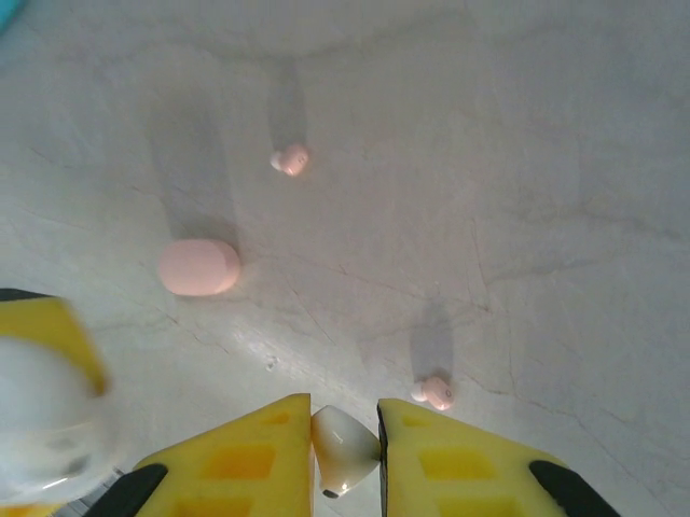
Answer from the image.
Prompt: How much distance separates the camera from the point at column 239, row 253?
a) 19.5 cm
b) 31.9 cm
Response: b

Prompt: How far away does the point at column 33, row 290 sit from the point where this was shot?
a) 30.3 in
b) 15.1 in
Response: b

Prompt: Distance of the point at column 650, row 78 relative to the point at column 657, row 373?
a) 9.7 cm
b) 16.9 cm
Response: b

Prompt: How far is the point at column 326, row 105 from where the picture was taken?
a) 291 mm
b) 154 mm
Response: a

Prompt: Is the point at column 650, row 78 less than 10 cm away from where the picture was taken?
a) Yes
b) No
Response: b

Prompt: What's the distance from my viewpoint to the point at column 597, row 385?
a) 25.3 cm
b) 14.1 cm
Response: a

